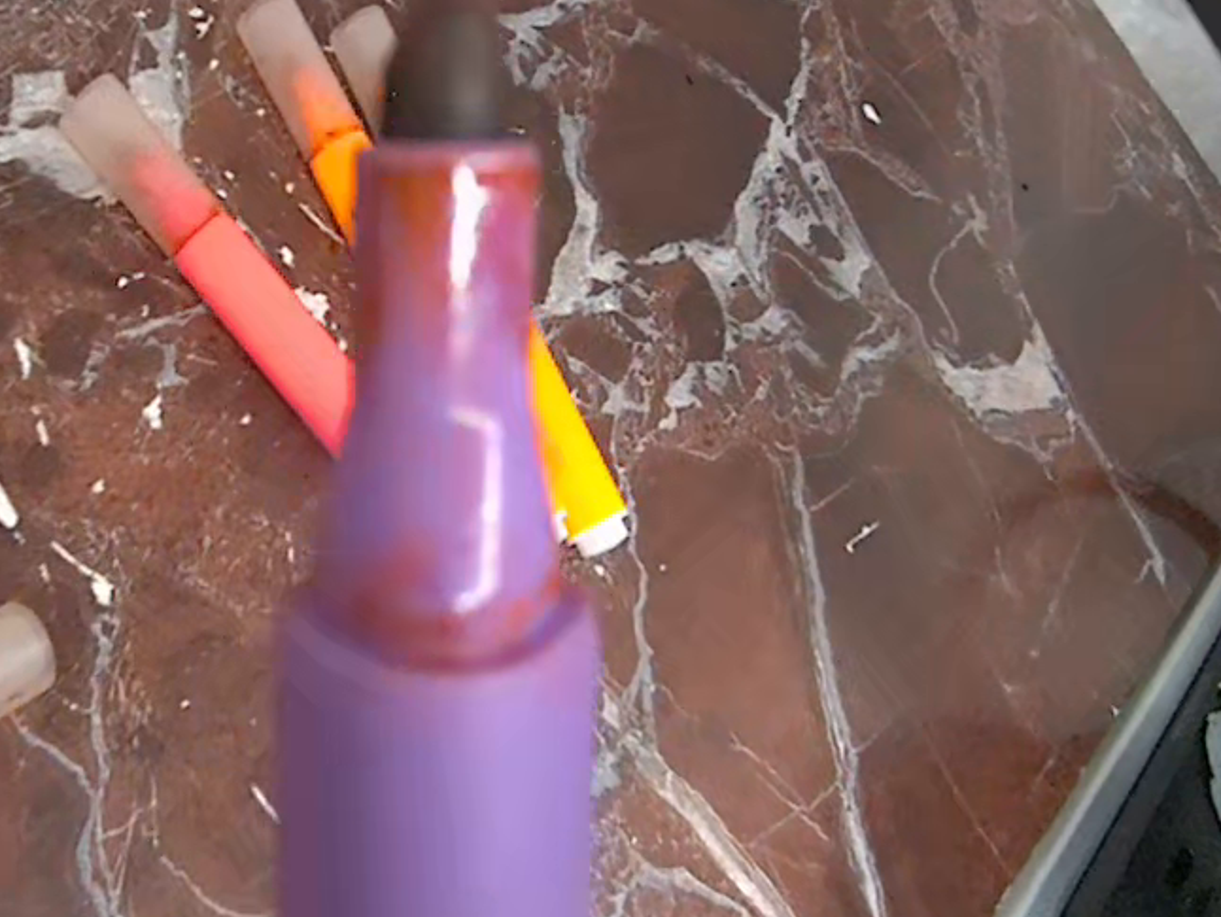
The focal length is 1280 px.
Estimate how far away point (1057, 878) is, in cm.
32.8
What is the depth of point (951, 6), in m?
0.488
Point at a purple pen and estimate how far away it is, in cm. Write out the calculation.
Location: (445, 640)
Edges: (276, 734), (594, 740)
Size in pixels = sqrt((594 - 276)^2 + (740 - 734)^2) = 318 px
Actual size: about 1.4 cm
Distance from the camera = focal length * actual size / size in pixels = 1280 * 1.4 / 318 = 5.6 cm
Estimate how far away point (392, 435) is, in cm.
5.3
